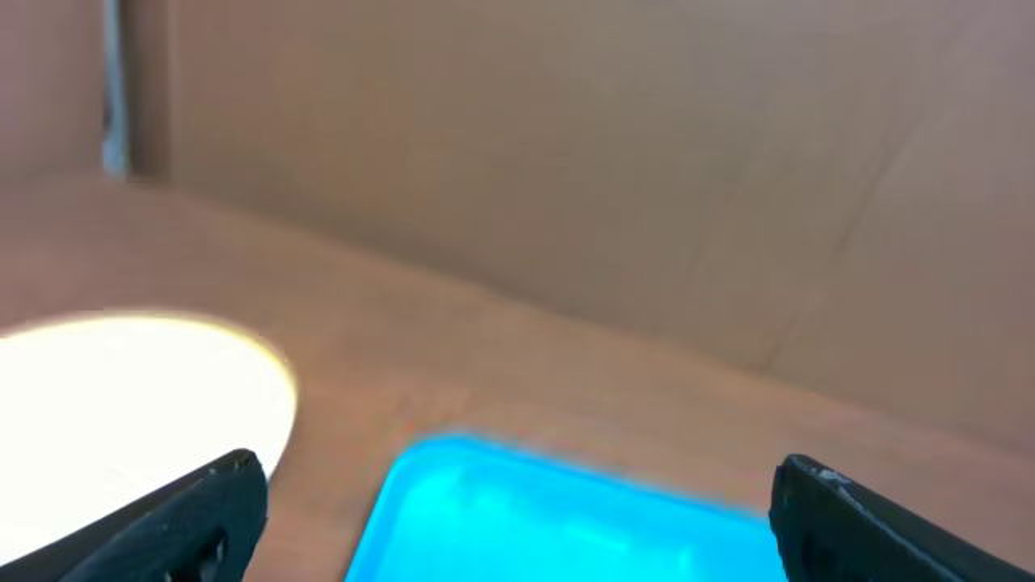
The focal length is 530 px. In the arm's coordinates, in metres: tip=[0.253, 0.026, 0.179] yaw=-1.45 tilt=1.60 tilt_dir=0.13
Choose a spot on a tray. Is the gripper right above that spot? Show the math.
Tray: at (484, 484)
Spot straight below the gripper: below the picture
Gap right in the picture ≈ 0.034 m
Gap up in the picture ≈ 0.190 m
Picture right, in the arm's axes = (cos(yaw), sin(yaw)) = (cos(-1.45), sin(-1.45)) = (0.121, -0.993)
Picture up, in the arm's axes = (-sin(yaw), cos(yaw)) = (0.993, 0.121)
Move = gap right × picture right + gap up × picture up = 0.034 × (0.121, -0.993) + 0.190 × (0.993, 0.121) = (0.193, -0.011) m
Goal = tip + move = (0.253, 0.026) + (0.193, -0.011) = (0.446, 0.015) m
Length of the move = √(0.193² + (-0.011)²) = 0.193 m
Lined up (within 0.02 m)? 0.193 ≥ 0.02, so no
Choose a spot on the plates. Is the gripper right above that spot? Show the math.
Plates: at (112, 422)
Spot straight below the gripper: below the picture
Gap right in the picture ≈ -0.192 m
Gap up in the picture ≈ 0.173 m
Picture right, in the arm's axes = (cos(yaw), sin(yaw)) = (cos(-1.45), sin(-1.45)) = (0.121, -0.993)
Picture up, in the arm's axes = (-sin(yaw), cos(yaw)) = (0.993, 0.121)
Move = gap right × picture right + gap up × picture up = -0.192 × (0.121, -0.993) + 0.173 × (0.993, 0.121) = (0.149, 0.212) m
Goal = tip + move = (0.253, 0.026) + (0.149, 0.212) = (0.402, 0.238) m
Length of the move = √(0.149² + 0.212²) = 0.259 m
Lined up (within 0.02 m)? 0.259 ≥ 0.02, so no
